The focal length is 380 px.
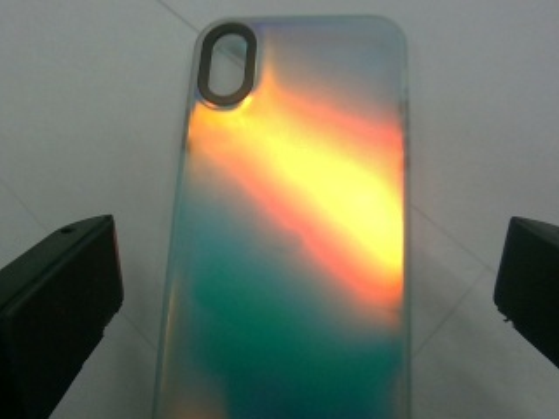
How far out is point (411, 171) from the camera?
0.130 metres

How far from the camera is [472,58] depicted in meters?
0.137

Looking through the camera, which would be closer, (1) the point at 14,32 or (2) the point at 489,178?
(2) the point at 489,178

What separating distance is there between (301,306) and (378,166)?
53 mm

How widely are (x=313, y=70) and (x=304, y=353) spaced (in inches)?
3.85

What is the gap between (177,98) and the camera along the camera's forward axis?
14.0 cm

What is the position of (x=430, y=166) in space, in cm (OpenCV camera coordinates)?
(5.1, -1.5, 13.0)

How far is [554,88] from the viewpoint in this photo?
13.3 cm

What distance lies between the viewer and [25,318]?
0.189 ft

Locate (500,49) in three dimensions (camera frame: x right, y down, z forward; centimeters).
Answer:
(7.9, -5.8, 13.7)

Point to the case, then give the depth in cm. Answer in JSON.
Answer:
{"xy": [296, 227], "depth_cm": 12.7}

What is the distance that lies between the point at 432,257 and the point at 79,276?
10.2 cm

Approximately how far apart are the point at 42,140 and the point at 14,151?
1.1 centimetres

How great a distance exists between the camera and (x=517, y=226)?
8.2cm

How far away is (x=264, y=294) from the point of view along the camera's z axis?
4.85 inches

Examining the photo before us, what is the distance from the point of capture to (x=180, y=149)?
0.445 ft

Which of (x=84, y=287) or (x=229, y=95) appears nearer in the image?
(x=84, y=287)

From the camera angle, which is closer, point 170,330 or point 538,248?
point 538,248
